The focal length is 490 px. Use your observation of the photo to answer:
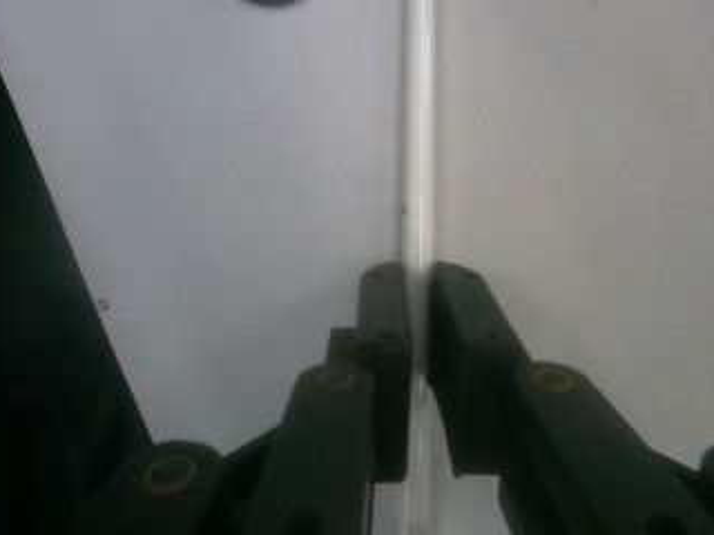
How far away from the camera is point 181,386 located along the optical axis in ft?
0.381

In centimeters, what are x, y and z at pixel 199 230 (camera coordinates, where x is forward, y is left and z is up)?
(11.4, 3.6, 0.9)

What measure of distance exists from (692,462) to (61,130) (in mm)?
166

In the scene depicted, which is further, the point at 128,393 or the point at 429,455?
the point at 128,393

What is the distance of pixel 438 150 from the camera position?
0.109 meters

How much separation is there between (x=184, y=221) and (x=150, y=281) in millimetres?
16

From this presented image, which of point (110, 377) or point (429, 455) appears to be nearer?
point (429, 455)

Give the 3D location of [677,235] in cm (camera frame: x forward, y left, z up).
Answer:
(10.6, -7.2, 0.7)

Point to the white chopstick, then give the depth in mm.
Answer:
[416, 134], 108 mm

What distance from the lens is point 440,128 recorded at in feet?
0.355

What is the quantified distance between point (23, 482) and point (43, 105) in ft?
0.341

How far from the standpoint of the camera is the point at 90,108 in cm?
11.4

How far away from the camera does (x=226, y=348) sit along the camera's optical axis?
11.5 cm

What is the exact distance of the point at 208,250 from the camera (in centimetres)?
11.4

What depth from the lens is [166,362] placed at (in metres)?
0.116

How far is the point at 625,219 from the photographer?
10.7 cm

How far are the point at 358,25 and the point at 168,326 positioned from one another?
0.268 ft
